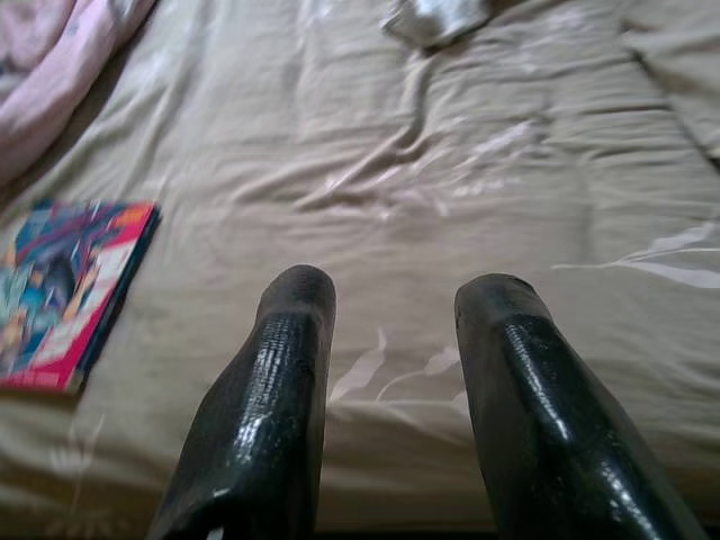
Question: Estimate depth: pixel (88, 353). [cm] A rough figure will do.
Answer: 40 cm

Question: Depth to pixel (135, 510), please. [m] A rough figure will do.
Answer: 0.37 m

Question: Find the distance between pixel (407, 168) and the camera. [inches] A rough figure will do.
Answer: 19 in

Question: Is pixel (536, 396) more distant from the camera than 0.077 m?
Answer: Nope

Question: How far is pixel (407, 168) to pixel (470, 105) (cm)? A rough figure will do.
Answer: 12 cm

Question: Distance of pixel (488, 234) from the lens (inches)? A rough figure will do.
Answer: 16 in

